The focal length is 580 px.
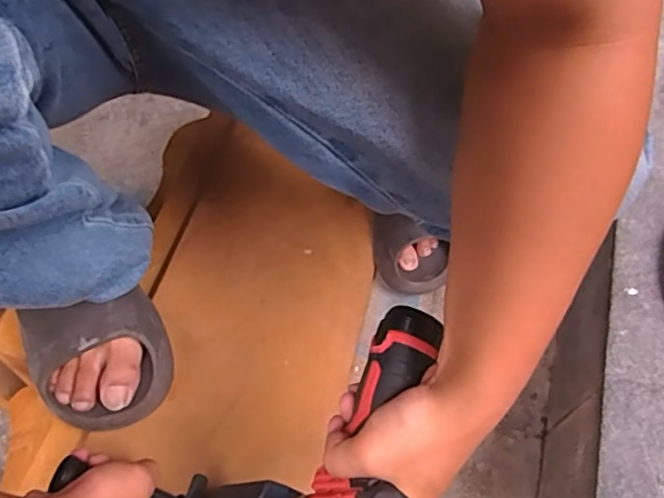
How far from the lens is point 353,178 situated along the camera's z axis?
1.466 ft

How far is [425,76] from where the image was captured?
387mm

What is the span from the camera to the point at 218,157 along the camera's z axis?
28.62 inches

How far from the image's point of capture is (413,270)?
827mm

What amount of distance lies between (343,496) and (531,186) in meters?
0.23

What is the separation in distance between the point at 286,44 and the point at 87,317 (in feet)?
0.98

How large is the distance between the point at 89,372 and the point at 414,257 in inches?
18.32

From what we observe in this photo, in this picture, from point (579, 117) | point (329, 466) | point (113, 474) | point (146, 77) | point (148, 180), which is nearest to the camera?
point (579, 117)

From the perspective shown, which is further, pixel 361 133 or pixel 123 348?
pixel 123 348

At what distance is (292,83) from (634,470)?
0.44 m

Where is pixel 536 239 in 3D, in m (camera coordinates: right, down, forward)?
(0.110, -0.004, 0.313)

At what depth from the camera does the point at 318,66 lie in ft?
1.28

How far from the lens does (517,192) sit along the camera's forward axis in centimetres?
30.8

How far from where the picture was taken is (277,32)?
0.39 metres

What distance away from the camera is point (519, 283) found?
0.32m

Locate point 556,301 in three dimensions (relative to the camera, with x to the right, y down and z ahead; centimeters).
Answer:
(13.0, 3.1, 33.1)

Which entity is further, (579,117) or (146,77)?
(146,77)

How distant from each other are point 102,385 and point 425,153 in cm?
34.7

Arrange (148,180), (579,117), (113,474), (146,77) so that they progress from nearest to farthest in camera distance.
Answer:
(579,117) < (113,474) < (146,77) < (148,180)

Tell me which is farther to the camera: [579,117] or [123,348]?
[123,348]

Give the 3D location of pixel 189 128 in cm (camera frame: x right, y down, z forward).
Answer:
(-18.8, -15.8, 79.8)

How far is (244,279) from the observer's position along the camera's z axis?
67.9cm

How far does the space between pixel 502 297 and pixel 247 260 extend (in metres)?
0.41
